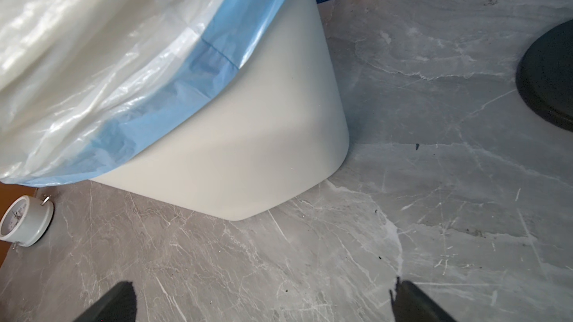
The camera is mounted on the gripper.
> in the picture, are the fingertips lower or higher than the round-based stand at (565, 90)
The fingertips are lower in the picture.
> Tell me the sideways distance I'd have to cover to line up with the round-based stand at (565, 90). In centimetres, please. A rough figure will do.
It's 26 cm right.
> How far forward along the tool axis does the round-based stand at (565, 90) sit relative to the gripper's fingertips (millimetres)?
Around 156 mm to go.
